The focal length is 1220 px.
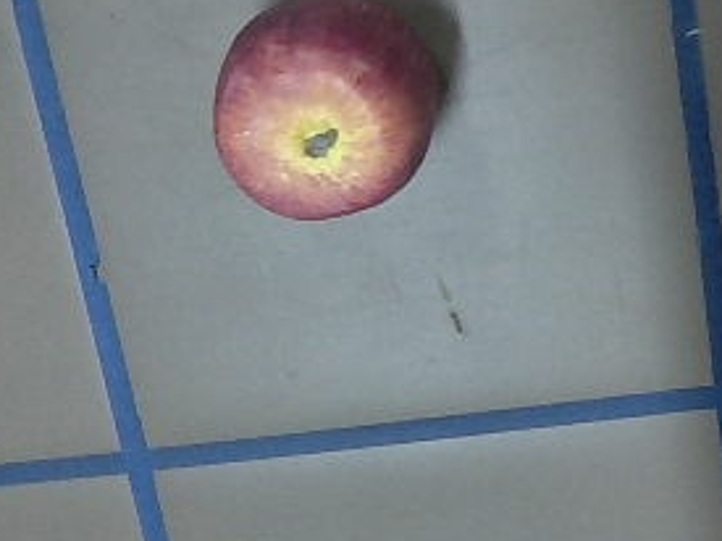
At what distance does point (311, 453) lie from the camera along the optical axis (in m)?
0.514

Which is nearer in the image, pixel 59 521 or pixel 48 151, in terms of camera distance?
pixel 48 151

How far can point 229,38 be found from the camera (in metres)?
0.456

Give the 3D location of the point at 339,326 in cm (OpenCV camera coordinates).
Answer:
(-0.8, 2.2, 49.2)

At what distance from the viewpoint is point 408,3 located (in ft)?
1.444

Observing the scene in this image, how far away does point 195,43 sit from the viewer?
0.459 meters

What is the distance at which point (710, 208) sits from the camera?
1.471 feet

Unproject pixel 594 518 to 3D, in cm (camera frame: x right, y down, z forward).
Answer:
(9.6, 10.2, 50.4)

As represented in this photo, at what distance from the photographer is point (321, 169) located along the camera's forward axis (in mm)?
401

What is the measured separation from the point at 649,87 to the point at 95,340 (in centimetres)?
24.0

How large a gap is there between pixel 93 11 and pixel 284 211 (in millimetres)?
116

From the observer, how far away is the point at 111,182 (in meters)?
0.485

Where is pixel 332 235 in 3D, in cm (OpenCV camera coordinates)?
(-1.1, -1.4, 47.8)

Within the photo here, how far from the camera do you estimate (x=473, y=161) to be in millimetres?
458

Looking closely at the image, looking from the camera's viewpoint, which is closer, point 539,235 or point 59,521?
point 539,235

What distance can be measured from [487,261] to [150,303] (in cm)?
13.3

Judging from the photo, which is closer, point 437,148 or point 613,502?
point 437,148

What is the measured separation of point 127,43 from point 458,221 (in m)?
0.139

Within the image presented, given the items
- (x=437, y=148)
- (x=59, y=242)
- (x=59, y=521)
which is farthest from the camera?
(x=59, y=521)

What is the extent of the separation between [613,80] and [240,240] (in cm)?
15.7

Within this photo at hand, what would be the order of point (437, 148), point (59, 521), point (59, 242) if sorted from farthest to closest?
point (59, 521), point (59, 242), point (437, 148)

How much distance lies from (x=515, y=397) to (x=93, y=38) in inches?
8.35

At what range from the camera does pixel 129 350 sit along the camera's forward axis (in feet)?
1.673
